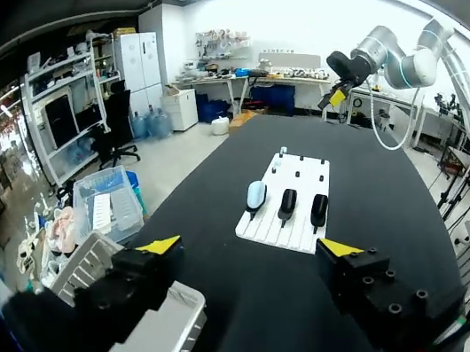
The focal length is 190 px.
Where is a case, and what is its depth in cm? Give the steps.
Pixel: (256, 194)
Edges: (254, 214), (258, 179)
Span in the image = √((258 − 254)² + (214 − 179)²) = 35 px
Actual span ≈ 6.3 cm
Distance = focal length × actual span ÷ span in the image = 190 × 6.3 ÷ 35 = 34.2 cm
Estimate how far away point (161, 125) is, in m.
2.594
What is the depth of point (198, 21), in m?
2.733
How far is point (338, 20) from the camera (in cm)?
200.6
